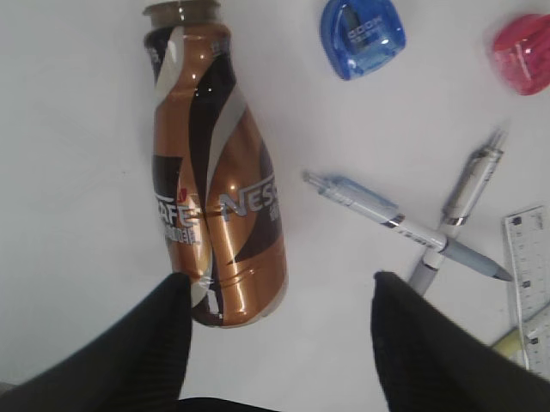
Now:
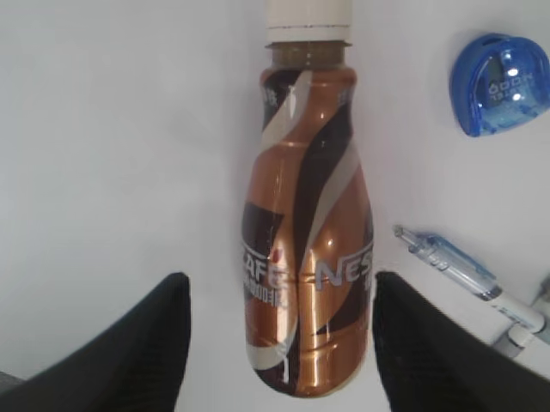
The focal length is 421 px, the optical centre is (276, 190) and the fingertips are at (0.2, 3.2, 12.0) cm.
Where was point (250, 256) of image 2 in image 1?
[162, 203]
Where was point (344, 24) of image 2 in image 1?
out of view
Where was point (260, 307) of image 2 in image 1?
[179, 248]
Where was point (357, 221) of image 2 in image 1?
[251, 156]
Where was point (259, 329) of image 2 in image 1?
[182, 268]
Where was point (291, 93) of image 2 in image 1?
[170, 48]
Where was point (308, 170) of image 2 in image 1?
[197, 114]
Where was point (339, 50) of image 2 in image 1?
[207, 7]
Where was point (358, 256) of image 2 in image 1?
[258, 187]
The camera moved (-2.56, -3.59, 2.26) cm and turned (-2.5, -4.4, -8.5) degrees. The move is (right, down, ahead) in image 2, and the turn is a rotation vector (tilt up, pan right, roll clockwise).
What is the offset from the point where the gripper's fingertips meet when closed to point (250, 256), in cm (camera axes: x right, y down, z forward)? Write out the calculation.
Same point in image 1: (162, 203)
Lens distortion: small
Without the rotation = (162, 203) rotated by (2.5, 4.4, 8.5) degrees = (197, 170)
Parallax in y = 170 - 256 = -86 px
Pixels from centre = 170 - 190 = -20 px
Depth = (focal length * move down - pixels from centre * move ahead) / parallax = (421 * (-3.59) - (-20) * 2.26) / (-86) = (-1511.39 - (-45.2)) / (-86) = -1466.19 / (-86) = 17.0 cm
Right of the camera = (x - centre x) * depth / focal length = (250 - 276) * 17.0 / 421 = -1.0 cm
Down from the camera = (y - centre y) * depth / focal length = (256 - 190) * 17.0 / 421 = 2.7 cm
Offset = (right, down, depth) - fingertips = (-1.0, 2.7, 17.0) - (0.2, 3.2, 12.0) = (-1.2, -0.5, 5.0) cm
Between the fingers? no
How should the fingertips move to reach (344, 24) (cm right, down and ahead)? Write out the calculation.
Same point in image 1: out of view, so can't triangulate
Depth by eye ~ 15.0 cm
Right of the camera = (x - centre x) * depth / focal length = (344 - 276) * 15.0 / 421 = 2.4 cm
Down from the camera = (y - centre y) * depth / focal length = (24 - 190) * 15.0 / 421 = -5.9 cm
Offset = (right, down, depth) - fingertips = (2.4, -5.9, 15.0) - (0.2, 3.2, 12.0) = (2.2, -9.1, 3.0) cm
Between the fingers? no
